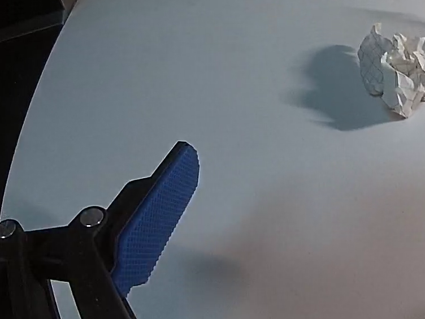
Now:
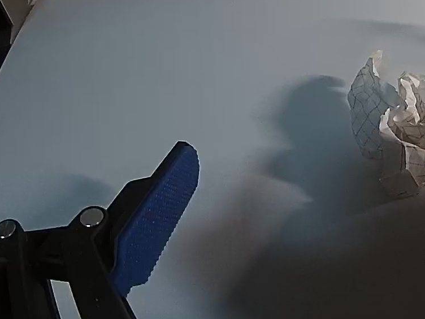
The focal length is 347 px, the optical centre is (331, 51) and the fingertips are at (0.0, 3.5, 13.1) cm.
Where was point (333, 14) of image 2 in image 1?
[341, 4]
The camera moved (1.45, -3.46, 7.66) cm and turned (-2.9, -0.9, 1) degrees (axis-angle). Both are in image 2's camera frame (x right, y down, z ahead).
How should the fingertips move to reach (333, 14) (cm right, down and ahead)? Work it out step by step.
Match in image 1: (341, 4)
Lens distortion: small
Corrected for the turn = (341, 4) rotated by (2.9, 0.9, -1) degrees = (346, -14)
Disparity in y = -14 − 14 = -28 px
Pixels from centre = -14 − 51 = -65 px
Depth = (focal length × move down − pixels from centre × move ahead) ÷ disparity = (347 × (-3.46) − (-65) × 7.66) ÷ (-28) = (-1200.62 − (-497.9)) ÷ (-28) = -702.72 ÷ (-28) = 25.1 cm
Right of the camera = (x − centre x) × depth ÷ focal length = (333 − 331) × 25.1 ÷ 347 = 0.1 cm
Down from the camera = (y − centre y) × depth ÷ focal length = (14 − 51) × 25.1 ÷ 347 = -2.7 cm
From the fingertips = (right, down, depth) − fingertips = (0.1, -2.7, 25.1) − (0.0, 3.5, 13.1) = (0.1, -6.2, 12.0) cm
Between the fingers? no
